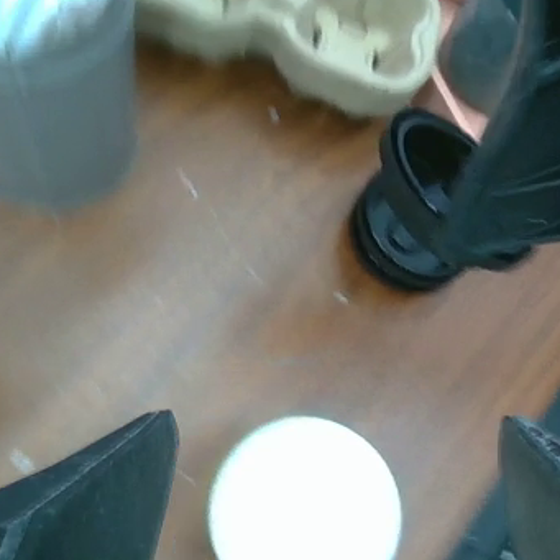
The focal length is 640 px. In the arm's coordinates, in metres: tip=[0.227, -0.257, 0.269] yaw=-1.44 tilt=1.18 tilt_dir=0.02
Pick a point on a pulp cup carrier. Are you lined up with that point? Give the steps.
Pulp cup carrier: at (294, 5)
Going straight down, the gripper lands at: (252, 483)
Offset right in the image: about 0.010 m
Offset up in the image: about 0.294 m
Image right, in the arm's axes = (cos(yaw), sin(yaw)) = (cos(-1.44), sin(-1.44)) = (0.130, -0.991)
Image up, in the arm's axes = (-sin(yaw), cos(yaw)) = (0.991, 0.130)
Move = offset right * image right + offset up * image up = 0.010 * (0.130, -0.991) + 0.294 * (0.991, 0.130) = (0.293, 0.028) m
New position = tip + move = (0.227, -0.257) + (0.293, 0.028) = (0.520, -0.229) m
Length of the move = sqrt(0.293^2 + 0.028^2) = 0.294 m
Lined up (within 0.02 m)? 0.294 >= 0.02, so no
